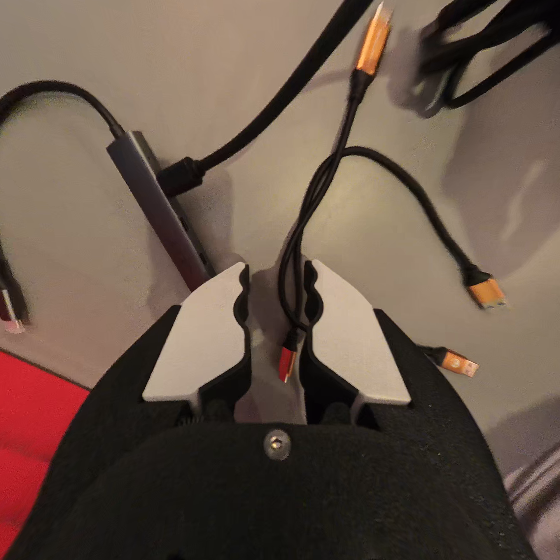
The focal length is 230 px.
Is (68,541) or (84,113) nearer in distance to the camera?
(68,541)

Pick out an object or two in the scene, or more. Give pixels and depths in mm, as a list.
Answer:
- orange connector (288, 363): 170 mm
- reddish plug (5, 308): 141 mm
- grey hub (157, 206): 121 mm

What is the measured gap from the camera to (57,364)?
0.549 ft

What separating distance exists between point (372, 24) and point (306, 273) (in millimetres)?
123

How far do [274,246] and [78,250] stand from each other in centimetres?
11.9

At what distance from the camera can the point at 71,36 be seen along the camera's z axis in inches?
4.33

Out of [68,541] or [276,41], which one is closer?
[68,541]

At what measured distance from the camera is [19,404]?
14.1 cm

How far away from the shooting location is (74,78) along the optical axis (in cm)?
11.5

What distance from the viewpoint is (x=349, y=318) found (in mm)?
88

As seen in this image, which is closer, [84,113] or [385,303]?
[84,113]

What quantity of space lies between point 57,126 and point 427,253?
22.5 centimetres

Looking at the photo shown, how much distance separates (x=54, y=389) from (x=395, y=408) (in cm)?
21.3

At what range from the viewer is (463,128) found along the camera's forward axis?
0.438 feet

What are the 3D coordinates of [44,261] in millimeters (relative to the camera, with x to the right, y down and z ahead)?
(-144, -11, 143)

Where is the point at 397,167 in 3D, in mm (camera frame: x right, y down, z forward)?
(67, -64, 134)

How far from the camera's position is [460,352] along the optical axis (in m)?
0.19

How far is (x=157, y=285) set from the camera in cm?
15.3
